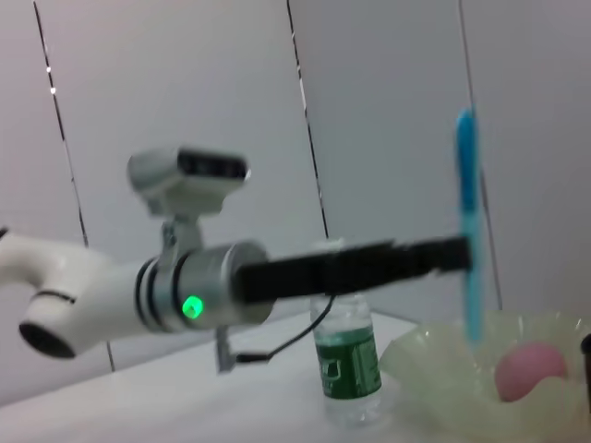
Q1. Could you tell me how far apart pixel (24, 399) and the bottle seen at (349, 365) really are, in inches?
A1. 21.1

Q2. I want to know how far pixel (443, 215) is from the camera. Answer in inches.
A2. 28.5

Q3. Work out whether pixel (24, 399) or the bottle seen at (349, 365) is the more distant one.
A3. pixel (24, 399)

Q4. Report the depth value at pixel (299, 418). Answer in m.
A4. 0.583

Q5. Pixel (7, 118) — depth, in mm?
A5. 786

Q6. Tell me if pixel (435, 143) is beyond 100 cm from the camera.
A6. no

